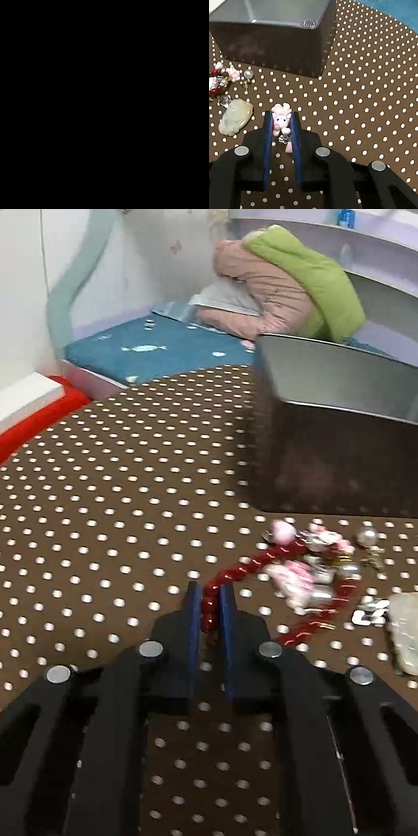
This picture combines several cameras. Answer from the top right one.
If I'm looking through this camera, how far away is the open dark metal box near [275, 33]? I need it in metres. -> 0.160 metres.
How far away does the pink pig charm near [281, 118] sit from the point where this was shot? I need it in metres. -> About 0.132 metres from the camera.
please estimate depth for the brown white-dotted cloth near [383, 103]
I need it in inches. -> I'd estimate 7.1 inches.
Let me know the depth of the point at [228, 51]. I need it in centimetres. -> About 20.9 centimetres from the camera.
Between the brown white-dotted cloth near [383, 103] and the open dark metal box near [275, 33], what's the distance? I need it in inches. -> Best guess: 5.1 inches.
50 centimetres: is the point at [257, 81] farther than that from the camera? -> No
